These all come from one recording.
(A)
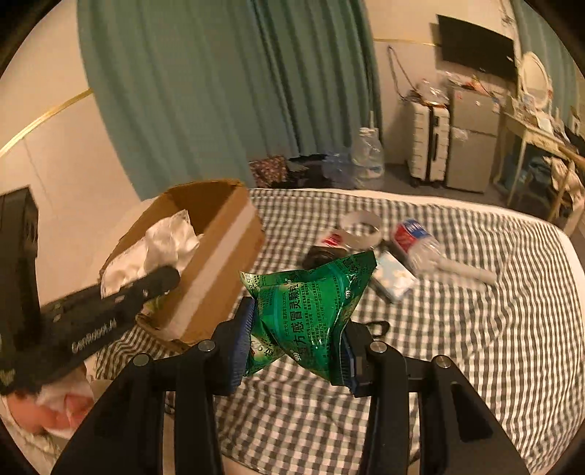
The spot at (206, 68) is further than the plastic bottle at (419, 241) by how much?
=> 0.63 m
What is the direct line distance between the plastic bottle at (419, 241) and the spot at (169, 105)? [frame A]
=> 1.14 m
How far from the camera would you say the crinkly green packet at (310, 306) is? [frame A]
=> 0.10 m
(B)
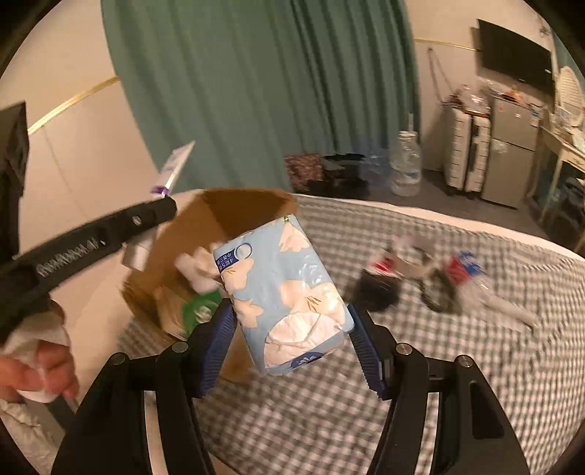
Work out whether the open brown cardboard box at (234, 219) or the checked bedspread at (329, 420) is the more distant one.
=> the open brown cardboard box
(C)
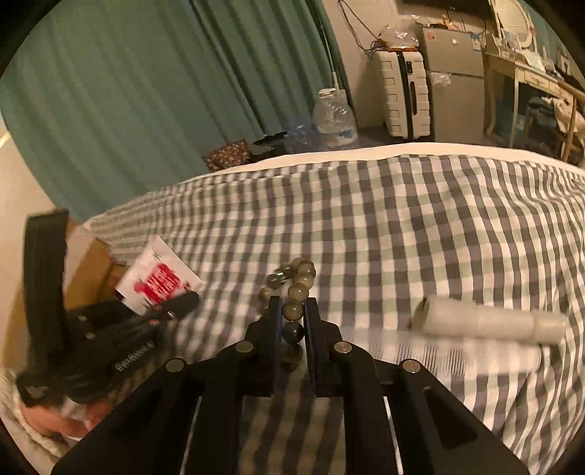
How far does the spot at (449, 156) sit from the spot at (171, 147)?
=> 1.25 m
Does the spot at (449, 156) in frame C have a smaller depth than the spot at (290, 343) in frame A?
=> no
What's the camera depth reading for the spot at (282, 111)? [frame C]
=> 1.64 m
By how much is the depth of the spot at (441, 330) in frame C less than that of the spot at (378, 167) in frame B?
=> 1.31 m
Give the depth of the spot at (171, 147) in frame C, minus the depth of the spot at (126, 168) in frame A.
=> 0.30 m
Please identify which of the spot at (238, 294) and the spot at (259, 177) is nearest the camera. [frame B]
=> the spot at (238, 294)
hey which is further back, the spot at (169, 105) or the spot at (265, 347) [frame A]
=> the spot at (169, 105)
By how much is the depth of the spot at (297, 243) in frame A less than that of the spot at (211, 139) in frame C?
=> 0.99 m
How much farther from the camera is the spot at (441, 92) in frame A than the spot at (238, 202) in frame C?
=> 0.77 m
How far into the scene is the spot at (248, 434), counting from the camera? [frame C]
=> 0.10 m
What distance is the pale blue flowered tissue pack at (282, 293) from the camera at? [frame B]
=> 0.10 m
